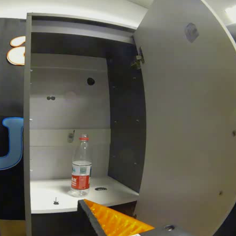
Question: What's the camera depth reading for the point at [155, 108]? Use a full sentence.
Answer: The estimated depth of the point at [155, 108] from the camera is 53.7 cm.

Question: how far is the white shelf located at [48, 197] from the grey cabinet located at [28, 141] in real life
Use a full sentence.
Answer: Between the grey cabinet located at [28, 141] and the white shelf located at [48, 197], the distance is 26.0 cm.

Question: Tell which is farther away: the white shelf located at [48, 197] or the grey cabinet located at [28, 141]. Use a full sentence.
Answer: Checking the white shelf located at [48, 197] against the grey cabinet located at [28, 141], the farther from the camera turns out to be the white shelf.

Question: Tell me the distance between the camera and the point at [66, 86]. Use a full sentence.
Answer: In camera coordinates, the point at [66, 86] has a depth of 72.9 cm.

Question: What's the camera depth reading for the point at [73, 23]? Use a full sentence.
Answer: The distance from the camera to the point at [73, 23] is 49.7 cm.

